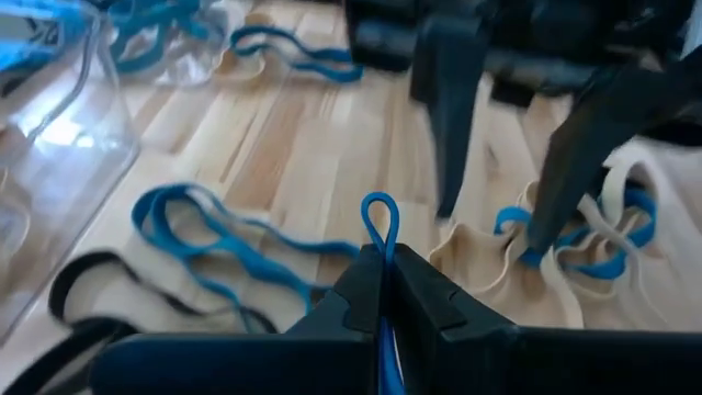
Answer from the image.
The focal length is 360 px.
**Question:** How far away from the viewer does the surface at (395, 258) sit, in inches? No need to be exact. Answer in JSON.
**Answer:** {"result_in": 4}

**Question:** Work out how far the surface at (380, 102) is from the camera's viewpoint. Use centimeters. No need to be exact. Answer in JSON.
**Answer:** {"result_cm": 37}

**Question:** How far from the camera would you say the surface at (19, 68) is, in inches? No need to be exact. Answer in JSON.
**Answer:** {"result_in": 14}

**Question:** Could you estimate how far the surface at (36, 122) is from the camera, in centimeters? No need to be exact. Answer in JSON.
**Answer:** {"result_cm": 31}

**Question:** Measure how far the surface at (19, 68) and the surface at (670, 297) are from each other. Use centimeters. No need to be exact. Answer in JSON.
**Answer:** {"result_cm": 60}

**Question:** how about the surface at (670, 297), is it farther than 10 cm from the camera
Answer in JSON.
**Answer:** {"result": true}

